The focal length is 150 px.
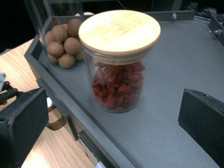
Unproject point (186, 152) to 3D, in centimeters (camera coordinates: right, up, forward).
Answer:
(6.9, -6.3, 14.6)

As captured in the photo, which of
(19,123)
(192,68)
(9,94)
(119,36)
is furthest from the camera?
(9,94)

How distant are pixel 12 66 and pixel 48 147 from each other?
0.276m

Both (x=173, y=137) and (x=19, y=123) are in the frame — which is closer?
(x=19, y=123)

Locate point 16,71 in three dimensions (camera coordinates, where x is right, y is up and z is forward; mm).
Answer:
(-262, 34, 399)

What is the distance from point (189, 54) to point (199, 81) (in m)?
0.054

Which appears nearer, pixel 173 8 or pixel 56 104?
pixel 56 104

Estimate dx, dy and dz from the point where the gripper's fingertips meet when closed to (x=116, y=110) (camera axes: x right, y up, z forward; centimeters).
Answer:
(0.5, -2.2, 5.5)

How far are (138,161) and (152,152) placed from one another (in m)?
0.016

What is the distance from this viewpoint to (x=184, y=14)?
0.290 metres

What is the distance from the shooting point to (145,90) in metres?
0.193

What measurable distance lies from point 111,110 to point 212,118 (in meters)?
0.107

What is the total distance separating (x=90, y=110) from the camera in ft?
0.575

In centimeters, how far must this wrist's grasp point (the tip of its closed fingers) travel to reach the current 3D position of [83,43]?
4.4

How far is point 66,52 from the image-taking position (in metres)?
0.205

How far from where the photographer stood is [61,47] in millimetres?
196

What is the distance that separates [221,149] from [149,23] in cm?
10.1

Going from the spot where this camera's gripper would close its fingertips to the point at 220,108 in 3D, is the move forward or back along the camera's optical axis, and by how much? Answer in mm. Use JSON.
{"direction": "back", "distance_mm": 41}

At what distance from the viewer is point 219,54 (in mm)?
236

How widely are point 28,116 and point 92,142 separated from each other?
0.320ft

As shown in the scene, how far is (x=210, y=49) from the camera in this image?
0.799 feet

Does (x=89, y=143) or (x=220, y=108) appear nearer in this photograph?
(x=220, y=108)

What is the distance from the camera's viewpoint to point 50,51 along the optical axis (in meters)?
0.194

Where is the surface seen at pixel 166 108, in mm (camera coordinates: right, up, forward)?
(60, -28, 176)

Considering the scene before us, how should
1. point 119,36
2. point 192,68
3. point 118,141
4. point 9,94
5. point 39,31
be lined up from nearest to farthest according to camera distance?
point 119,36 → point 118,141 → point 39,31 → point 192,68 → point 9,94

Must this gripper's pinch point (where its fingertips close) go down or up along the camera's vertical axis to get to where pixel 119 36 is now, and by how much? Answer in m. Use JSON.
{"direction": "up", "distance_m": 0.044}

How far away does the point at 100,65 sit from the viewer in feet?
0.411
